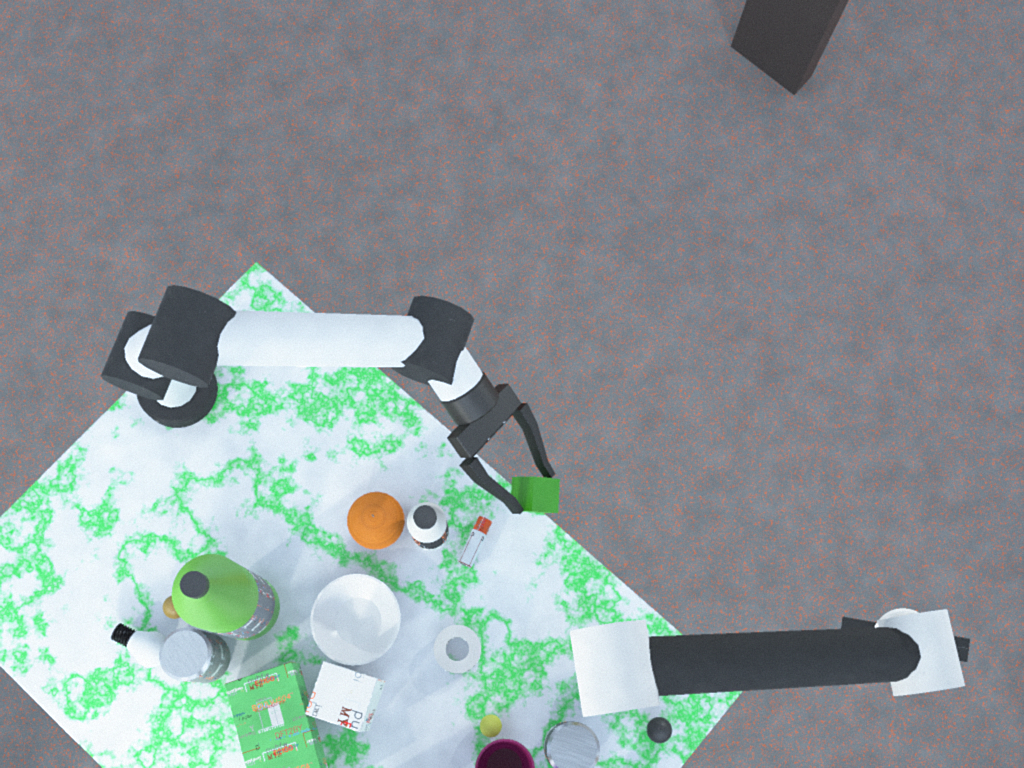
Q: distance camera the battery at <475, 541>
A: 1.69 metres
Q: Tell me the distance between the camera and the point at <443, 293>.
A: 2.76 metres
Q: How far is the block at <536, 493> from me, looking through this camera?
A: 1.61 metres
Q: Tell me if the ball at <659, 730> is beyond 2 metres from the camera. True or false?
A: false
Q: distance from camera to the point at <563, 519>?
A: 2.63 metres
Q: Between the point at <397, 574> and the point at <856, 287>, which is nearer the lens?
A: the point at <397, 574>
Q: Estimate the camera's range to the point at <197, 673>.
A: 1.54 metres
